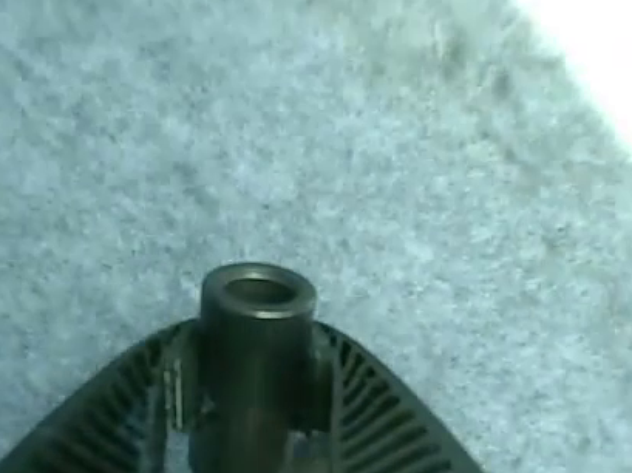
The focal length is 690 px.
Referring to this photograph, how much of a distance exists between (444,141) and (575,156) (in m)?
0.032

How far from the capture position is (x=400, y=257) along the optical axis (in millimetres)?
169

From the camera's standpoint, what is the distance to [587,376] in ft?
0.585

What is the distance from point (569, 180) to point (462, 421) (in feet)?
0.212

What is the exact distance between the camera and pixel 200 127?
0.159 metres

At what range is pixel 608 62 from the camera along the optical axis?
164mm

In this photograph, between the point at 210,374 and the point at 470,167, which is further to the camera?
the point at 470,167

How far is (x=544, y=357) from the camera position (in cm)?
17.7

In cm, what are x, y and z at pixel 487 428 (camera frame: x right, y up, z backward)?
(4.3, -4.8, -17.9)

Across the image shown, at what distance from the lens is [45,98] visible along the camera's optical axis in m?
0.155

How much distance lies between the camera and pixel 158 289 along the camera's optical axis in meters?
0.166

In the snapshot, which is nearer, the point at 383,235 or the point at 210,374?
the point at 210,374

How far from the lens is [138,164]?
159 mm

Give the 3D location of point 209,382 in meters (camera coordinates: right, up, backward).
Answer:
(-0.018, -0.025, -0.118)

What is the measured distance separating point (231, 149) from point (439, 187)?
0.050m

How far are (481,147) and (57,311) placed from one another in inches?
4.24

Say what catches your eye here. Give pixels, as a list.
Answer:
- dark cylindrical metal sleeve (257,305)
